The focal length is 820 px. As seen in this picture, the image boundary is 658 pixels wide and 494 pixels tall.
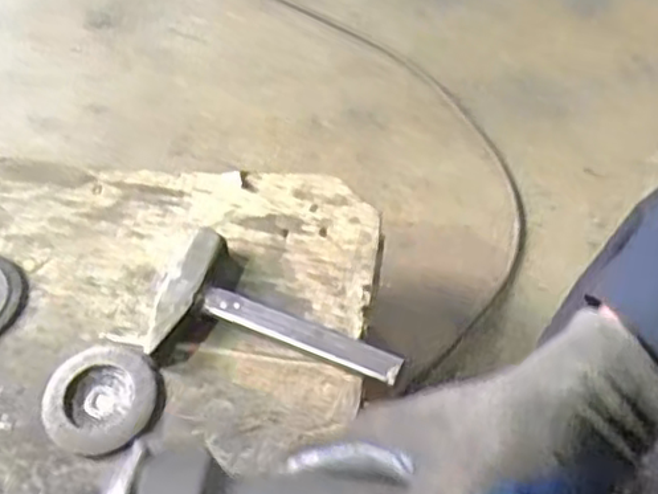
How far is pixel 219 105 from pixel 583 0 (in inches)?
21.69

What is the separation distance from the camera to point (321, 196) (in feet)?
2.627

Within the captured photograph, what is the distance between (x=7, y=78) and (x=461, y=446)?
43.06 inches

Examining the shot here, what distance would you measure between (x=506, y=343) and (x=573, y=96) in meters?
0.414

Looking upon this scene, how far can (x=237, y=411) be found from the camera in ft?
2.297

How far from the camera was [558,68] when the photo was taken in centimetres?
113.1

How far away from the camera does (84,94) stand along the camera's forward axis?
115.8 cm

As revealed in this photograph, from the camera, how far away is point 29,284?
2.607 ft

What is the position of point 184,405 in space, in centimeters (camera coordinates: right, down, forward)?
(-12.5, 13.7, 71.0)

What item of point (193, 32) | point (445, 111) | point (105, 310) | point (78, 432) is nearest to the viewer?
point (78, 432)

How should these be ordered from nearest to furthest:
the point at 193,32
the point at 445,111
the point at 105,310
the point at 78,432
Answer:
the point at 78,432 < the point at 105,310 < the point at 445,111 < the point at 193,32

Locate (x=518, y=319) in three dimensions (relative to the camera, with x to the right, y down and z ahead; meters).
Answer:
(0.207, 0.079, 0.888)

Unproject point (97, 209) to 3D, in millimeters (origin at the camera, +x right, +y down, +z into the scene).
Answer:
(-236, -38, 839)

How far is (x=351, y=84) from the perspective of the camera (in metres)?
1.136

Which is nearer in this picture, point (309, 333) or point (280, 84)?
point (309, 333)

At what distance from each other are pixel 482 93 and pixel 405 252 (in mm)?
285

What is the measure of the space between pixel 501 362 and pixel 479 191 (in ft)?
0.765

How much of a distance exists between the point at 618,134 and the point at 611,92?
0.087 m

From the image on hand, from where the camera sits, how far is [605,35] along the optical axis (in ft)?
3.758

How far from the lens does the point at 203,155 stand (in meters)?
1.066

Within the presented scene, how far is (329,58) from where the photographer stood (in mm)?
1171

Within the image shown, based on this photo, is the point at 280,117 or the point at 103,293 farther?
the point at 280,117

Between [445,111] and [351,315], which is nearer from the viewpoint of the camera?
[351,315]
